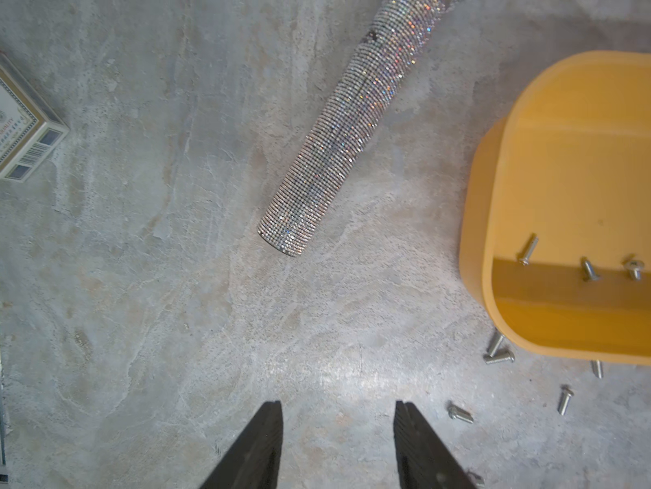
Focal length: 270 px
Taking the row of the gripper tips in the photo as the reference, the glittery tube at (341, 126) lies above it.
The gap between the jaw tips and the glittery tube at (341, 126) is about 155 mm.
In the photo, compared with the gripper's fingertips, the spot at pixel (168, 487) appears lower.
